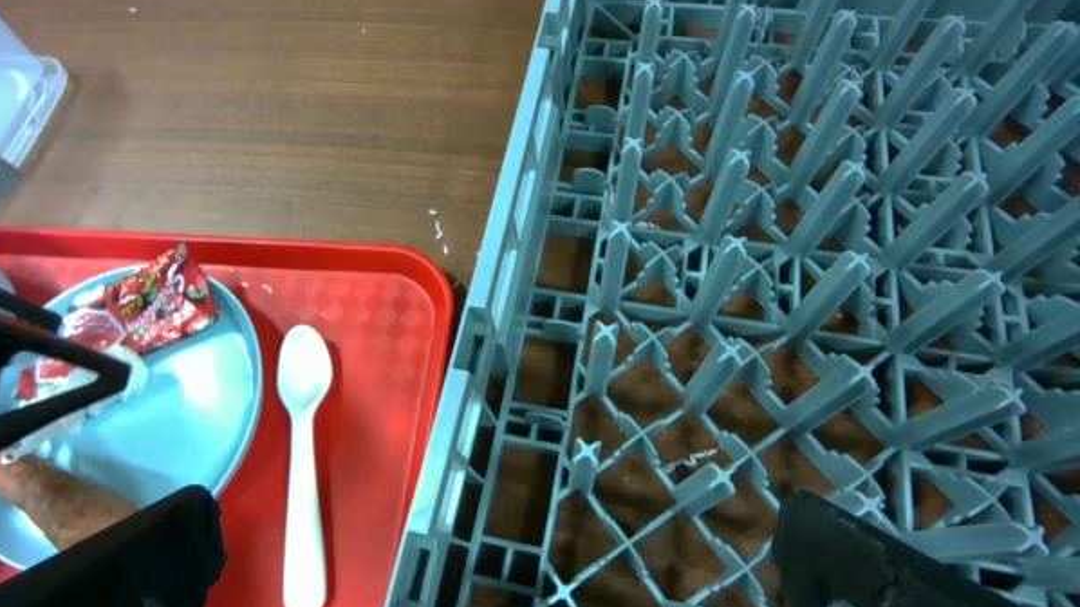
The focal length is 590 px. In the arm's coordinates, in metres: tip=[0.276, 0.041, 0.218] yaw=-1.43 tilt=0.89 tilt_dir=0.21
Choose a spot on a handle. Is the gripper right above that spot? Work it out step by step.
Handle: pixel (304, 593)
Going straight down, the gripper lands at: (531, 566)
Error right in the image ~ -0.117 m
Error up in the image ~ -0.014 m
Image right, in the arm's axes = (cos(yaw), sin(yaw)) = (cos(-1.43), sin(-1.43)) = (0.140, -0.990)
Image up, in the arm's axes = (-sin(yaw), cos(yaw)) = (0.990, 0.140)
Move = error right * image right + error up * image up = -0.117 * (0.140, -0.990) + (-0.014) * (0.990, 0.140) = (-0.030, 0.114) m
New position = tip + move = (0.276, 0.041) + (-0.030, 0.114) = (0.246, 0.155) m
Distance to move = sqrt((-0.030)**2 + 0.114**2) = 0.118 m
Lined up (within 0.02 m)? 0.118 >= 0.02, so no
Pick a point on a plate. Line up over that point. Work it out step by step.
Plate: pixel (167, 439)
Going straight down, the gripper lands at: (531, 566)
Error right in the image ~ -0.217 m
Error up in the image ~ 0.067 m
Image right, in the arm's axes = (cos(yaw), sin(yaw)) = (cos(-1.43), sin(-1.43)) = (0.140, -0.990)
Image up, in the arm's axes = (-sin(yaw), cos(yaw)) = (0.990, 0.140)
Move = error right * image right + error up * image up = -0.217 * (0.140, -0.990) + 0.067 * (0.990, 0.140) = (0.036, 0.224) m
New position = tip + move = (0.276, 0.041) + (0.036, 0.224) = (0.312, 0.265) m
Distance to move = sqrt(0.036**2 + 0.224**2) = 0.227 m
Lined up already (within 0.02 m)? 0.227 >= 0.02, so no
